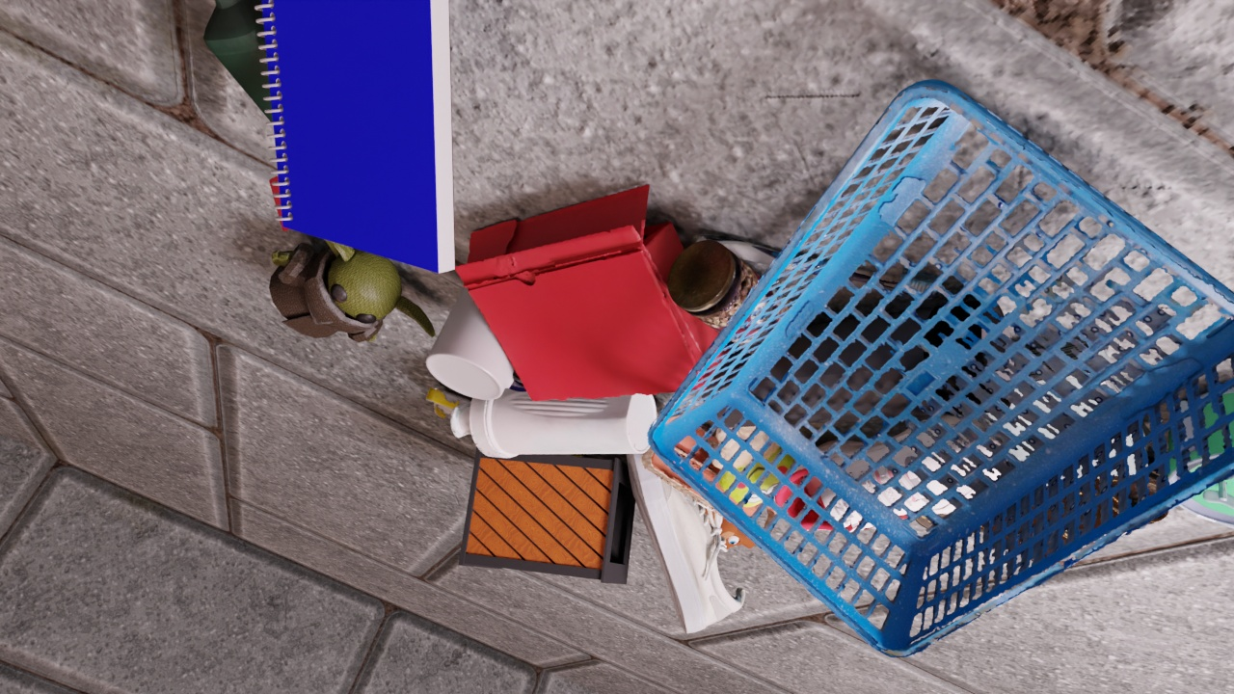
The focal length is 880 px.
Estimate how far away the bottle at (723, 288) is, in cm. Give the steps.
Edge pixels: (755, 244), (699, 322)
True size across the view: about 7.4 cm
Apparent size = sqrt((755 - 699)^2 + (322 - 244)^2) = 96 px
Depth = focal length * true size / apparent size = 880 * 7.4 / 96 = 67.8 cm
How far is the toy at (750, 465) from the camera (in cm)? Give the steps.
Edge pixels: (716, 431), (777, 484)
True size across the view: about 8.6 cm
Apparent size = sqrt((777 - 716)^2 + (484 - 431)^2) = 81 px
Depth = focal length * true size / apparent size = 880 * 8.6 / 81 = 93.4 cm
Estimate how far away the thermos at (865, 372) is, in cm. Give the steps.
Edge pixels: (754, 396), (979, 304)
True size across the view: about 19.5 cm
Apparent size = sqrt((979 - 754)^2 + (396 - 304)^2) = 243 px
Depth = focal length * true size / apparent size = 880 * 19.5 / 243 = 70.6 cm
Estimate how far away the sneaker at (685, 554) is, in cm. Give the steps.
Edge pixels: (634, 455), (701, 630)
True size across the view: about 22.0 cm
Apparent size = sqrt((701 - 634)^2 + (630 - 455)^2) = 187 px
Depth = focal length * true size / apparent size = 880 * 22.0 / 187 = 103.5 cm
